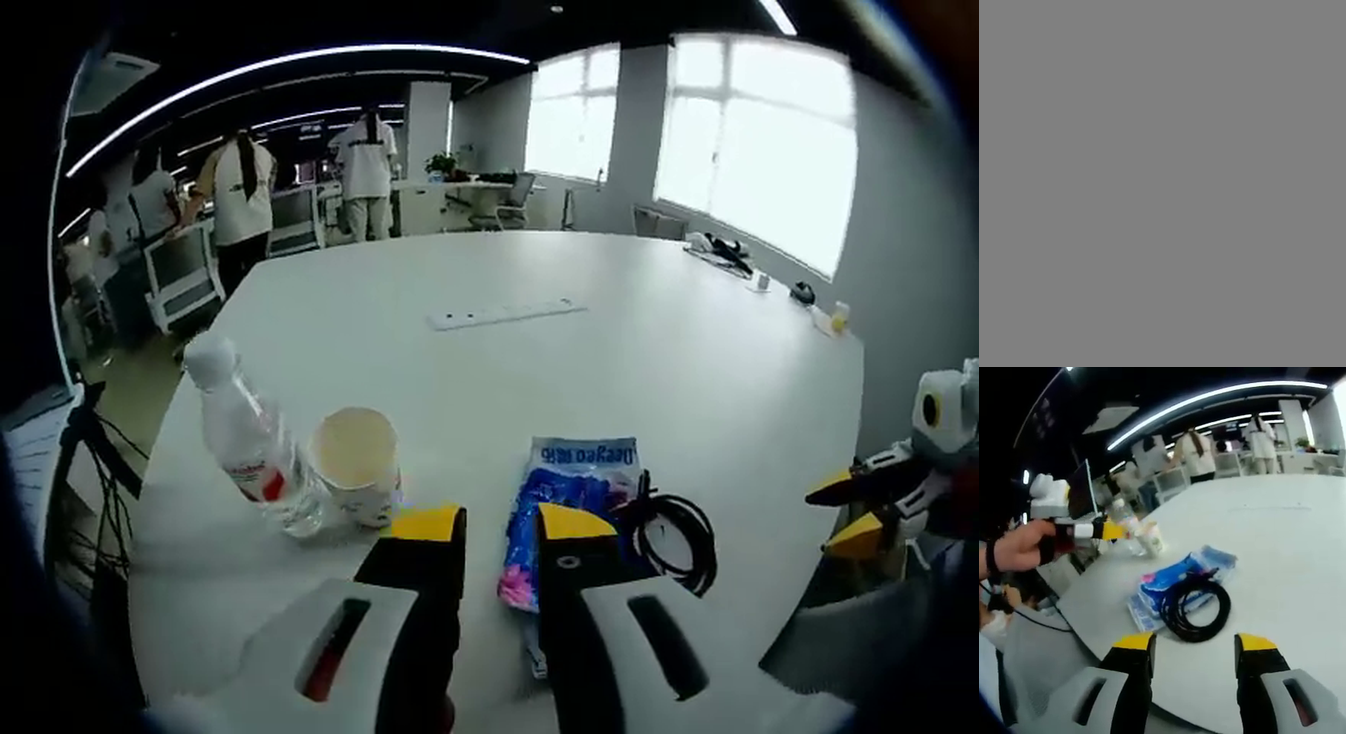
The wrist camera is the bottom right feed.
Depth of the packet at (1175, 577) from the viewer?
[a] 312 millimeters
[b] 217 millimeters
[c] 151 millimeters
[a] 312 millimeters
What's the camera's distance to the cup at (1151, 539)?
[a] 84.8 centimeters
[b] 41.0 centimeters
[b] 41.0 centimeters
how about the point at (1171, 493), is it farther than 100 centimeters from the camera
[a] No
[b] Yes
[b] Yes
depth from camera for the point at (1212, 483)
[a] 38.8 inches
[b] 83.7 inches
[a] 38.8 inches
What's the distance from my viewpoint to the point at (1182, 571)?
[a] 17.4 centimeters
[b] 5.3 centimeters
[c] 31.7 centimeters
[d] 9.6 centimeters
[c] 31.7 centimeters
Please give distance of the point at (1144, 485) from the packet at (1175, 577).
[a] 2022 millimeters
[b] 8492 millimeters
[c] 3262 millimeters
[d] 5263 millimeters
[c] 3262 millimeters
